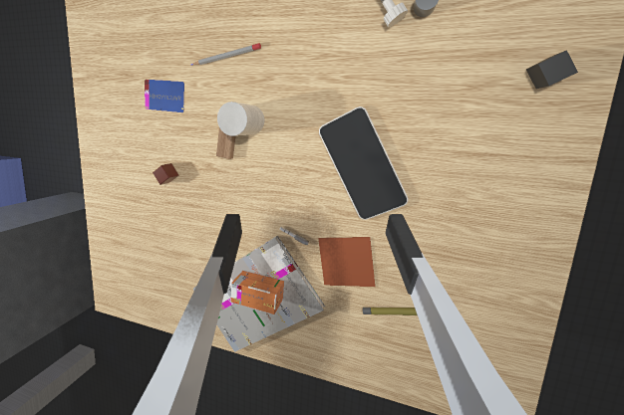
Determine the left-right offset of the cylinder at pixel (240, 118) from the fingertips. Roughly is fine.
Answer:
In the left-right direction, the cylinder at pixel (240, 118) is displaced from the claw by 9cm left.
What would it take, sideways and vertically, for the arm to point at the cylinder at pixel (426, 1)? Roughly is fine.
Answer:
The planar move that aligns the end effector with the cylinder at pixel (426, 1) is 15cm right and 9cm up.
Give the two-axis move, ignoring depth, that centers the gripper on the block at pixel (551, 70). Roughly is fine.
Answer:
The gripper is lined up with the block at pixel (551, 70) once it moves 28cm right and 2cm up.
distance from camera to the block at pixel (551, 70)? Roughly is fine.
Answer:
The distance from the camera to the block at pixel (551, 70) comes out to 31cm.
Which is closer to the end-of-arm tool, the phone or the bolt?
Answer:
Of the bolt and the phone, the fingertips are closer to the phone.
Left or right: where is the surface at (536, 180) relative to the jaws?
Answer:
To bring the tool in line with the surface at (536, 180), nudge it right.
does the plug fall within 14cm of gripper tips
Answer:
No
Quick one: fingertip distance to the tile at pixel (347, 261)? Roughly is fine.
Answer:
The distance separating the tile at pixel (347, 261) from the fingertips is 35cm.
